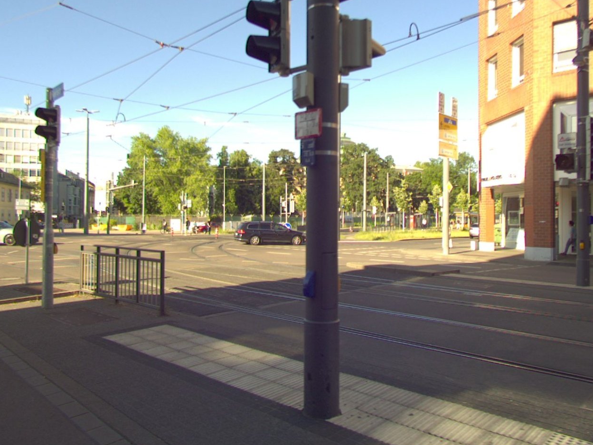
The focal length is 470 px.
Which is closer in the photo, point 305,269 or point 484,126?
point 305,269

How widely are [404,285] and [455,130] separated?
14.0m

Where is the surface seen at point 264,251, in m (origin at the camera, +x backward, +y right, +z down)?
(-23.98, -1.61, 1.43)

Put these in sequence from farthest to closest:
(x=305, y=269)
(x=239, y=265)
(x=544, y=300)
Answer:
(x=239, y=265)
(x=305, y=269)
(x=544, y=300)

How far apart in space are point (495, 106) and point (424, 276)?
14.7 metres

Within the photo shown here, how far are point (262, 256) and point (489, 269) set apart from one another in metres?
9.09

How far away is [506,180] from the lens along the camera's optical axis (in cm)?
2152

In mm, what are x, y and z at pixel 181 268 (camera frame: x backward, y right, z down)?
(-14722, -3559, 1374)

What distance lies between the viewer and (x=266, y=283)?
1127 cm

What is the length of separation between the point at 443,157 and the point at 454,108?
107 inches

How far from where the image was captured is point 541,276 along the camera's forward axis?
14079 mm

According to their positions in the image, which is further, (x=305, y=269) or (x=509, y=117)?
(x=509, y=117)

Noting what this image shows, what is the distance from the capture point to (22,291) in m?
9.16

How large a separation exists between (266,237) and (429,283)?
18.4 m

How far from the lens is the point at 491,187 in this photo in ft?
75.1

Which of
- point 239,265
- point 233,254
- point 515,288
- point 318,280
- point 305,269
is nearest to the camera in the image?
point 515,288

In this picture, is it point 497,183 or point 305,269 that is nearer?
point 305,269

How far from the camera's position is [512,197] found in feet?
89.6

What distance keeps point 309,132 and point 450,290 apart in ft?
26.0

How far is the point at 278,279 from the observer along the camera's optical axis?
12.2 metres

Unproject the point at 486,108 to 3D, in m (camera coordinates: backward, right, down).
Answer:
(-24.18, 9.83, -5.70)

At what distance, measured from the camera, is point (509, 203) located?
2839 centimetres

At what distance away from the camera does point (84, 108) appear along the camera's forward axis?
54487mm
